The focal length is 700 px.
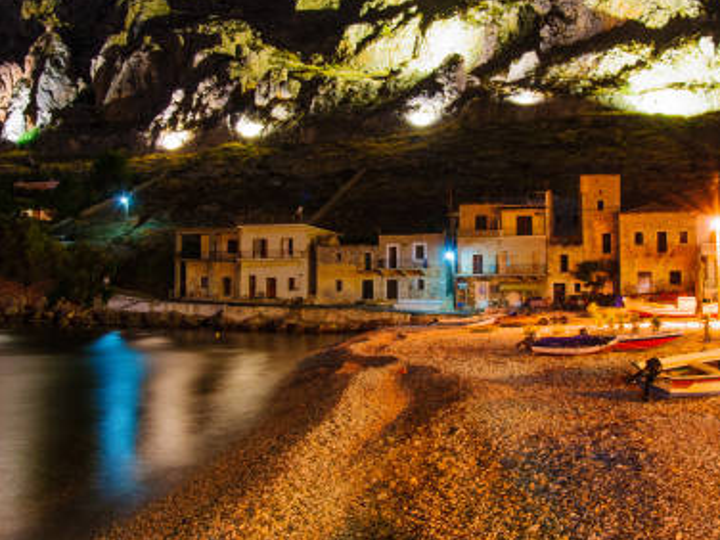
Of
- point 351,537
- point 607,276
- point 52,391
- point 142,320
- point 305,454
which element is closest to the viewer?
point 351,537

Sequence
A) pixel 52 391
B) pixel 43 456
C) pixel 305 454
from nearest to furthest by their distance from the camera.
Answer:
pixel 305 454 < pixel 43 456 < pixel 52 391

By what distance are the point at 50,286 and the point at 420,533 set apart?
173 ft

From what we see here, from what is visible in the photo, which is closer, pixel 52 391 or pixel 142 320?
pixel 52 391

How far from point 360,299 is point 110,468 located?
2978 centimetres

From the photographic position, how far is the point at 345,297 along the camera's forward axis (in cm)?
4690

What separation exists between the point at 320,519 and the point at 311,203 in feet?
197

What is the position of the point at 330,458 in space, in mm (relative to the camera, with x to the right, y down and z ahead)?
(-603, 3848, 14615)

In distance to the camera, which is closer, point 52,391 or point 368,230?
point 52,391

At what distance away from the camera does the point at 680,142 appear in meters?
76.0

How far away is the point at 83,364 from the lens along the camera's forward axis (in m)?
35.1

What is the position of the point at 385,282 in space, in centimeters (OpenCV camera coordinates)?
(170, 78, 4580)

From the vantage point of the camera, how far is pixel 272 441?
17.2 m

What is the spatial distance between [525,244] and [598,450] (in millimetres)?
29888

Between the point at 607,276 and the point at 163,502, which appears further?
the point at 607,276

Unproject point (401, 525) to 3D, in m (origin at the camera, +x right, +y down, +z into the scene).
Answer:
(0.62, 3.79, 10.66)

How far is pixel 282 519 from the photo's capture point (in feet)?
37.3

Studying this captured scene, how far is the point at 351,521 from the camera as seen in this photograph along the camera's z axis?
1108 cm

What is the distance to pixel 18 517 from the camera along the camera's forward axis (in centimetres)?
1409

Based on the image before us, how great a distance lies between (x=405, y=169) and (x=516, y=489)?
67993 mm

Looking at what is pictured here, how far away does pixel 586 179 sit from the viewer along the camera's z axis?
40.0 metres

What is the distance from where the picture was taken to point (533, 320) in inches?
1286

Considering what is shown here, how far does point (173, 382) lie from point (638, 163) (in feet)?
180
